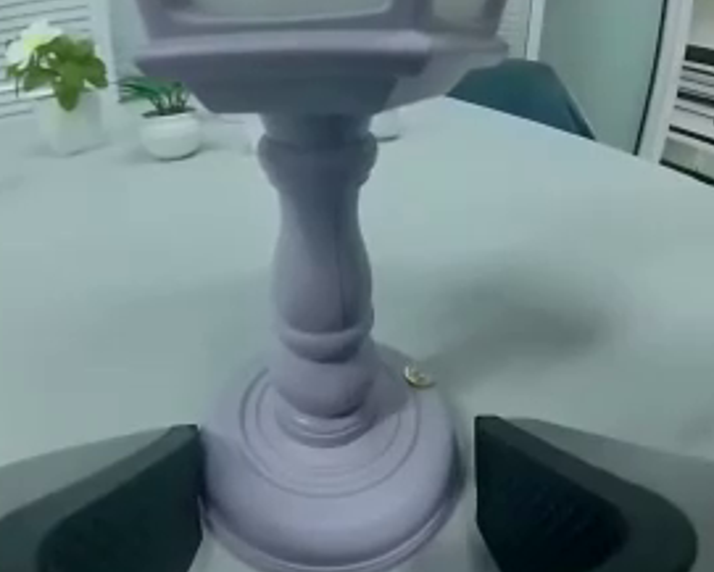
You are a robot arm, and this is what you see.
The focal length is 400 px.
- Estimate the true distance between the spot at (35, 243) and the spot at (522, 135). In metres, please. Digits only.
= 0.51
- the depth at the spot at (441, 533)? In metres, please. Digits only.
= 0.10
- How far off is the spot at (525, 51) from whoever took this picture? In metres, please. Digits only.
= 1.01
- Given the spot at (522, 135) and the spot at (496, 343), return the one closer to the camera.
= spot at (496, 343)
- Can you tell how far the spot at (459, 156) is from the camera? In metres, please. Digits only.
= 0.37
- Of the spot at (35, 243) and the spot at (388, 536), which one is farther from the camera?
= spot at (35, 243)
